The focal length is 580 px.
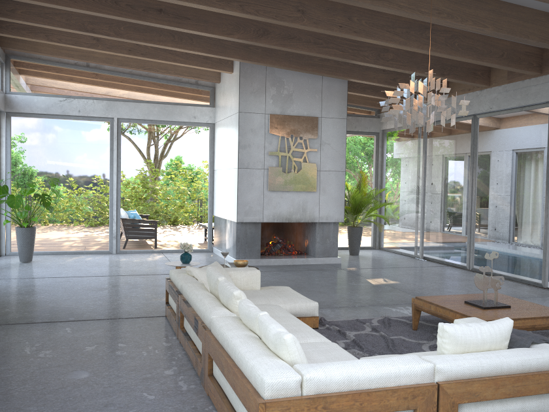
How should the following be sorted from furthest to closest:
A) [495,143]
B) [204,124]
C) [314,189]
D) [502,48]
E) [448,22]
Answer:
[204,124] > [314,189] > [495,143] > [502,48] > [448,22]

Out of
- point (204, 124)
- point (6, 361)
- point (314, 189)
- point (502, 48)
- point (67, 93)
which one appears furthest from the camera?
point (204, 124)

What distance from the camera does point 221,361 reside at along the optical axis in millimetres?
3527

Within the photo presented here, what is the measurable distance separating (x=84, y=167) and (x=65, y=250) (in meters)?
1.67

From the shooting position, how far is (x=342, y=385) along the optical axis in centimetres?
289

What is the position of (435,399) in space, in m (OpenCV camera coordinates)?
(0.85, 1.02, 3.02)

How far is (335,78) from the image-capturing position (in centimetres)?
1057

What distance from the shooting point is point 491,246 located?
964 cm

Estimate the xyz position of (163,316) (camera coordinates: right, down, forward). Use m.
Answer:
(-1.20, 1.19, 6.30)

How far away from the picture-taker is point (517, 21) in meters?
6.79

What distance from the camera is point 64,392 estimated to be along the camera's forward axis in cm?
399

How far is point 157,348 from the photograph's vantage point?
5.06 metres

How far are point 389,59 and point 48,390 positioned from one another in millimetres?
6878

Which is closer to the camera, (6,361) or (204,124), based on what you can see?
(6,361)

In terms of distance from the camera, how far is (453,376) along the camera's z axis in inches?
121

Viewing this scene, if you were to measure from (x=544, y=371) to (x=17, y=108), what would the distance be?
1034 cm

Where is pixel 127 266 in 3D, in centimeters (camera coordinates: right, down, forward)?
(-249, 103, 990)

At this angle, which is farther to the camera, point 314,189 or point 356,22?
point 314,189

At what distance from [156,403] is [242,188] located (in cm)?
655

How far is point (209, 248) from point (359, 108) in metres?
4.58

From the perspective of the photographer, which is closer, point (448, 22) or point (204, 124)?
point (448, 22)

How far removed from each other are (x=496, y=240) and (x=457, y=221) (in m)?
1.12

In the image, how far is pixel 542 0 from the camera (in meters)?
5.60
